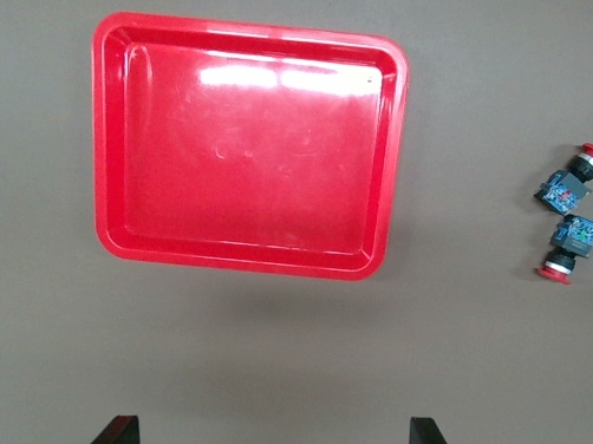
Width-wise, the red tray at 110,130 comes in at 33.1 cm.
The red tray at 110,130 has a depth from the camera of 50.2 cm.
